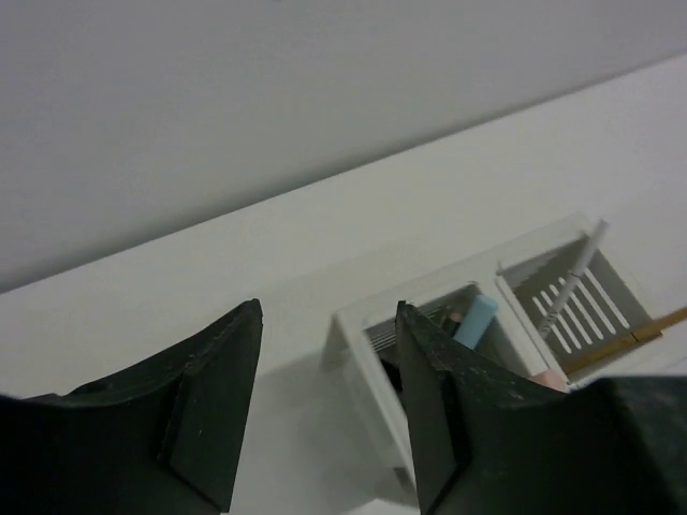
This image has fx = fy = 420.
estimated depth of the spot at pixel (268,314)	35.9 centimeters
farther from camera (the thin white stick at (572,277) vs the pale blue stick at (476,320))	the thin white stick
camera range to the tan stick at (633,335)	25.5 centimeters
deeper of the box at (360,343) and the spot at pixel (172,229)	the spot at pixel (172,229)
